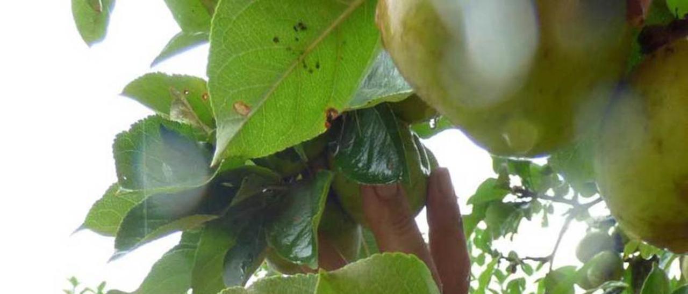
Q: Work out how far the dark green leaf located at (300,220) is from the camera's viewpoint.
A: The distance between the lens and the dark green leaf located at (300,220) is 0.802 m.
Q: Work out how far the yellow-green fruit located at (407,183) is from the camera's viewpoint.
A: The distance between the lens and the yellow-green fruit located at (407,183) is 0.861 m.
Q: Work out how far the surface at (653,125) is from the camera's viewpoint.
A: The distance between the lens and the surface at (653,125) is 0.600 m.
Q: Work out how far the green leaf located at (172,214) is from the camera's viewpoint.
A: The distance between the lens and the green leaf located at (172,214) is 0.816 m.
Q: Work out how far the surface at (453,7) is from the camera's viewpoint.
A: The distance between the lens and the surface at (453,7) is 0.566 m.
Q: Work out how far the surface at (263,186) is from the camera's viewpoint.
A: The distance between the lens and the surface at (263,186) is 0.840 m.
